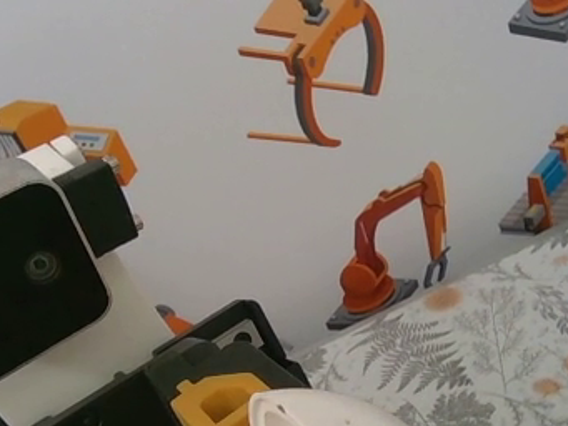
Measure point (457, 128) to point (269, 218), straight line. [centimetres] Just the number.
23.8
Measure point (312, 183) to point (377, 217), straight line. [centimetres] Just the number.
9.3
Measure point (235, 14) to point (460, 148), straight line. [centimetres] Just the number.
29.8
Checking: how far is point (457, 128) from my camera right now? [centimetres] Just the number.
75.7
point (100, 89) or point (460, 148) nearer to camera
point (100, 89)
